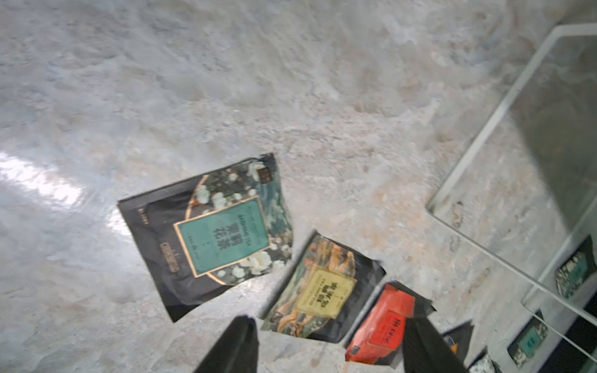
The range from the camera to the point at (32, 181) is 0.160 m.
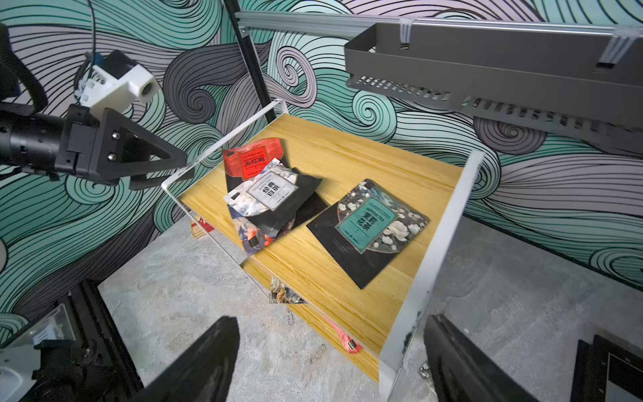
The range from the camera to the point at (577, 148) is 0.401 m.
